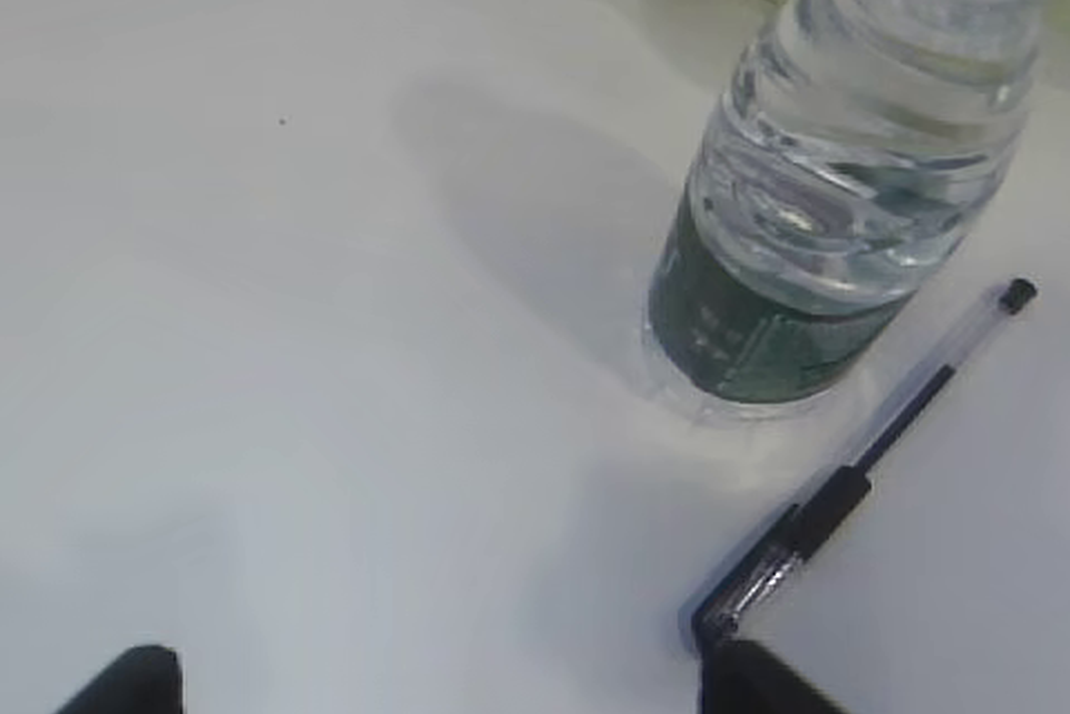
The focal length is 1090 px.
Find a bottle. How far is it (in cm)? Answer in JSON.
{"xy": [868, 121], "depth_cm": 20.0}
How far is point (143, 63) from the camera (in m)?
0.370
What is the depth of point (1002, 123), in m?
0.199
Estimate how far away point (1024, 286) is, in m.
0.328
